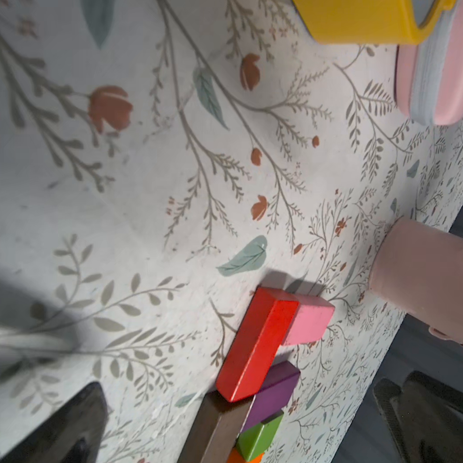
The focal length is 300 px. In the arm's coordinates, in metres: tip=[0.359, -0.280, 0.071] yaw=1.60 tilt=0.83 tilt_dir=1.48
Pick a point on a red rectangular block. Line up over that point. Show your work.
Red rectangular block: pixel (272, 310)
Spot straight below the gripper: (168, 315)
Error right in the image ≈ 0.049 m
Error up in the image ≈ -0.024 m
Image right, in the arm's axes = (cos(yaw), sin(yaw)) = (cos(1.60), sin(1.60)) = (-0.029, 1.000)
Image up, in the arm's axes = (-sin(yaw), cos(yaw)) = (-1.000, -0.029)
Move = error right × image right + error up × image up = 0.049 × (-0.029, 1.000) + (-0.024) × (-1.000, -0.029) = (0.023, 0.050) m
New position = tip + move = (0.359, -0.280) + (0.023, 0.050) = (0.382, -0.230) m
Distance to move = √(0.023² + 0.050²) = 0.055 m
Lined up to begin with (within 0.02 m)? 0.055 ≥ 0.02, so no
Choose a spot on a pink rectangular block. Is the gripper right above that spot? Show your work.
Pink rectangular block: pixel (310, 323)
Spot straight below the gripper: (168, 315)
Error right in the image ≈ 0.087 m
Error up in the image ≈ -0.063 m
Image right, in the arm's axes = (cos(yaw), sin(yaw)) = (cos(1.60), sin(1.60)) = (-0.029, 1.000)
Image up, in the arm's axes = (-sin(yaw), cos(yaw)) = (-1.000, -0.029)
Move = error right × image right + error up × image up = 0.087 × (-0.029, 1.000) + (-0.063) × (-1.000, -0.029) = (0.060, 0.089) m
New position = tip + move = (0.359, -0.280) + (0.060, 0.089) = (0.419, -0.191) m
Distance to move = √(0.060² + 0.089²) = 0.107 m
Lined up (within 0.02 m)? 0.107 ≥ 0.02, so no
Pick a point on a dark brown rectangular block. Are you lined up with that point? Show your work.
Dark brown rectangular block: pixel (222, 416)
Spot straight below the gripper: (168, 315)
Error right in the image ≈ 0.011 m
Error up in the image ≈ -0.071 m
Image right, in the arm's axes = (cos(yaw), sin(yaw)) = (cos(1.60), sin(1.60)) = (-0.029, 1.000)
Image up, in the arm's axes = (-sin(yaw), cos(yaw)) = (-1.000, -0.029)
Move = error right × image right + error up × image up = 0.011 × (-0.029, 1.000) + (-0.071) × (-1.000, -0.029) = (0.071, 0.013) m
New position = tip + move = (0.359, -0.280) + (0.071, 0.013) = (0.430, -0.267) m
Distance to move = √(0.071² + 0.013²) = 0.072 m
Lined up (within 0.02 m)? 0.072 ≥ 0.02, so no
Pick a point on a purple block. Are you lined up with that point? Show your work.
Purple block: pixel (272, 398)
Spot straight below the gripper: (168, 315)
Error right in the image ≈ 0.053 m
Error up in the image ≈ -0.107 m
Image right, in the arm's axes = (cos(yaw), sin(yaw)) = (cos(1.60), sin(1.60)) = (-0.029, 1.000)
Image up, in the arm's axes = (-sin(yaw), cos(yaw)) = (-1.000, -0.029)
Move = error right × image right + error up × image up = 0.053 × (-0.029, 1.000) + (-0.107) × (-1.000, -0.029) = (0.105, 0.056) m
New position = tip + move = (0.359, -0.280) + (0.105, 0.056) = (0.464, -0.224) m
Distance to move = √(0.105² + 0.056²) = 0.119 m
Lined up (within 0.02 m)? 0.119 ≥ 0.02, so no
